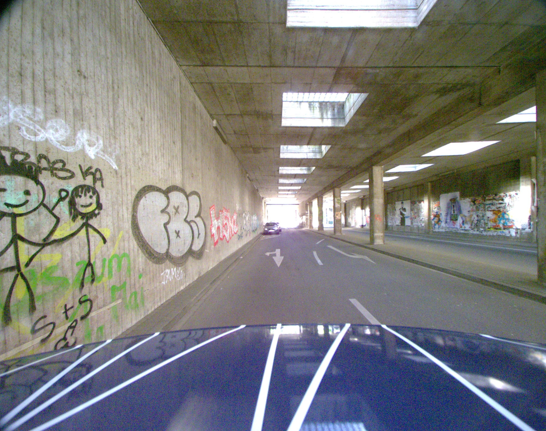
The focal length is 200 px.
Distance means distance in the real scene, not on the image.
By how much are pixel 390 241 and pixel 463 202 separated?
244 inches

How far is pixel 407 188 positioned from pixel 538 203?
18.7 metres

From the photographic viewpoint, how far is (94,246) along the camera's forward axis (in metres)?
2.44

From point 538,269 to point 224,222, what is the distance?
8.37m

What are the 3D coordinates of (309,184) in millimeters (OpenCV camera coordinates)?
(3393, -2829, 18900)

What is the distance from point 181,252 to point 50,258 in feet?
8.60

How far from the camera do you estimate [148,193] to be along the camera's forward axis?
11.4 ft

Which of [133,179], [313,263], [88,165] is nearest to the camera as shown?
[88,165]

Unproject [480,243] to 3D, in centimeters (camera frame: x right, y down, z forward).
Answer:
(1238, 164, 1166)

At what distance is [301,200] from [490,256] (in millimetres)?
27795

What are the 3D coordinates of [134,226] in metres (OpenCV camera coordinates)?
(-2.06, 0.17, 3.09)

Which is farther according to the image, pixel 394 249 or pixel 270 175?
pixel 270 175

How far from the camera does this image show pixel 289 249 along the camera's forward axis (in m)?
11.6

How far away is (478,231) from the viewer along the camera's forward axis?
13.1 m

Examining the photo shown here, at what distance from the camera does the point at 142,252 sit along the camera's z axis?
327 cm

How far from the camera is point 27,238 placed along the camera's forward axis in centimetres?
181

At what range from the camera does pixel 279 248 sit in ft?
39.6

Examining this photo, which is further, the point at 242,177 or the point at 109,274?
the point at 242,177

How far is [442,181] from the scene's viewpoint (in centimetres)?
1613

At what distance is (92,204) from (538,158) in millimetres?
7253

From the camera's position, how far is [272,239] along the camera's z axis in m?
17.6

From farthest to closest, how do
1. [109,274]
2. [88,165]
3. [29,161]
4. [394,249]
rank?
1. [394,249]
2. [109,274]
3. [88,165]
4. [29,161]
